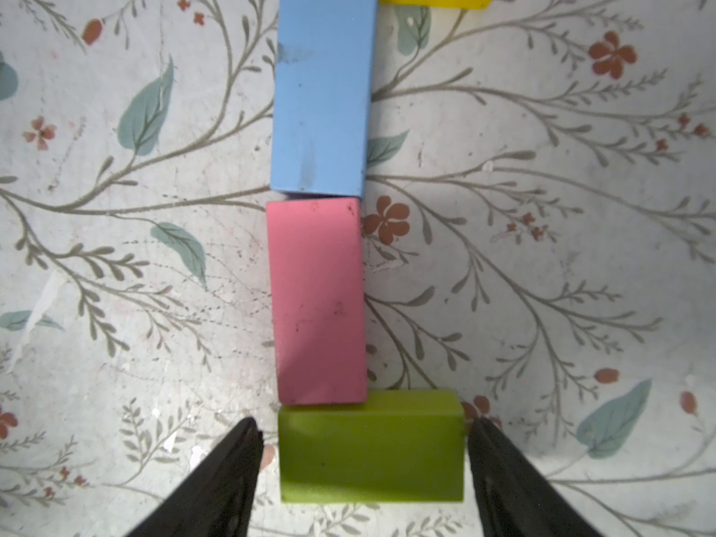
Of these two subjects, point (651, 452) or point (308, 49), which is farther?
point (651, 452)

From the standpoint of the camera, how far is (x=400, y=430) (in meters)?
0.097

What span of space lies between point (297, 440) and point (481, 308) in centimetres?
7.5

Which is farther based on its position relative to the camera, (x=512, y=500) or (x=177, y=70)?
(x=177, y=70)

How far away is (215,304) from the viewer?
0.112 m

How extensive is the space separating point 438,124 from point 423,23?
0.103 feet

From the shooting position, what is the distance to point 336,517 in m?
0.118

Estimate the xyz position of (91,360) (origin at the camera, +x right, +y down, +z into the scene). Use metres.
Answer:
(-0.099, 0.032, 0.116)

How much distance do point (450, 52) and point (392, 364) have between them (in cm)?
10.3

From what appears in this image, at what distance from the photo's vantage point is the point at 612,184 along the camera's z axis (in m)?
0.101

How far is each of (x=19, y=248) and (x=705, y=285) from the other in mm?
247

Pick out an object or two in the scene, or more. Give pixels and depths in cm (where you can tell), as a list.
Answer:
- blue block (320, 99): 8.9 cm
- pink block (317, 301): 9.5 cm
- yellow block (435, 3)
- lime green block (370, 447): 9.8 cm

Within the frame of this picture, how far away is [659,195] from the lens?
100mm

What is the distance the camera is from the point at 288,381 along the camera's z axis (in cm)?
9.8

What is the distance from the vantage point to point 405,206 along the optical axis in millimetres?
105

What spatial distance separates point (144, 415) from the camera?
0.384 ft

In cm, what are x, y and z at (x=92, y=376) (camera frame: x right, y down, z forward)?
(-9.9, 3.8, 11.7)
